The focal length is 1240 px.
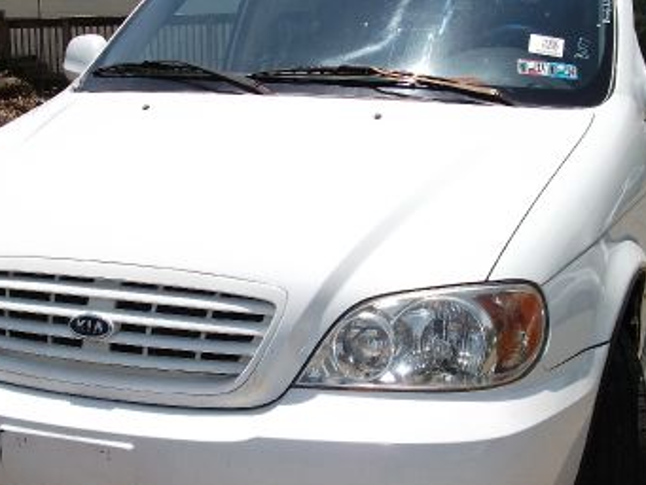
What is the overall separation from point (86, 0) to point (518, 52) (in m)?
19.3

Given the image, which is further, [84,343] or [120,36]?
[120,36]

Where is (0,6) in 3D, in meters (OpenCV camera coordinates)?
(-5.78, -4.24, 22.22)

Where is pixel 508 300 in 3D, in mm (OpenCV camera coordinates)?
(391, 122, 2631)

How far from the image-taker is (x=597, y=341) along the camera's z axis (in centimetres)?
288

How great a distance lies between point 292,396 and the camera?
8.39 feet

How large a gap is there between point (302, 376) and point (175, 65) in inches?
62.4

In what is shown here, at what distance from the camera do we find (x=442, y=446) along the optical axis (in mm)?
2464

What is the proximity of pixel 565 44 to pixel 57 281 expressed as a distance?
67.8 inches

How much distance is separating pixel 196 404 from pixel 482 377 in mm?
599

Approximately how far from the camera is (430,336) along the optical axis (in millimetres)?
2592

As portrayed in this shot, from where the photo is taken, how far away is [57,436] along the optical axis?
8.49 ft

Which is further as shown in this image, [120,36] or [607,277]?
[120,36]

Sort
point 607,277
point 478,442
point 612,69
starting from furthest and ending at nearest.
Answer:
point 612,69 → point 607,277 → point 478,442

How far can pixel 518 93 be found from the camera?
348 cm

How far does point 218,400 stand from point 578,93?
58.4 inches

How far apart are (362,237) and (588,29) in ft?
4.48

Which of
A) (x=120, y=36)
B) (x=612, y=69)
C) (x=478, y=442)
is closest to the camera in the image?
(x=478, y=442)

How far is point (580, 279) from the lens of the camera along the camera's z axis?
112 inches

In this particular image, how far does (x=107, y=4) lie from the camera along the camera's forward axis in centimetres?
2192

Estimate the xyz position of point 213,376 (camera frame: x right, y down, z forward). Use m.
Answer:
(-0.23, 0.28, 2.59)

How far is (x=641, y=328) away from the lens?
3.43 meters

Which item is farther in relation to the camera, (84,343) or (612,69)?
(612,69)
